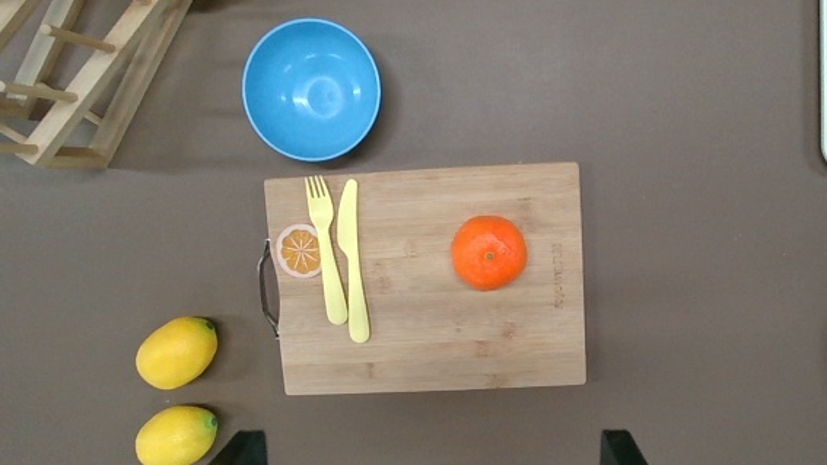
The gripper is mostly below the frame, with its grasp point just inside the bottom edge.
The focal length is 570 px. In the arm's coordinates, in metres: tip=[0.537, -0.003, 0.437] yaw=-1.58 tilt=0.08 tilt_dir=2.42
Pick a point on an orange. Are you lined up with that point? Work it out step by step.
Orange: pixel (487, 248)
Going straight down, the gripper lands at: (480, 237)
Error right in the picture: about 0.007 m
Error up in the picture: about -0.011 m
Picture right, in the arm's axes = (cos(yaw), sin(yaw)) = (cos(-1.58), sin(-1.58)) = (-0.009, -1.000)
Picture up, in the arm's axes = (-sin(yaw), cos(yaw)) = (1.000, -0.009)
Move = error right * picture right + error up * picture up = 0.007 * (-0.009, -1.000) + (-0.011) * (1.000, -0.009) = (-0.011, -0.007) m
Goal = tip + move = (0.537, -0.003) + (-0.011, -0.007) = (0.526, -0.010) m
Distance to move = sqrt((-0.011)^2 + (-0.007)^2) = 0.013 m
Lined up (within 0.02 m)? 0.013 < 0.02, so yes
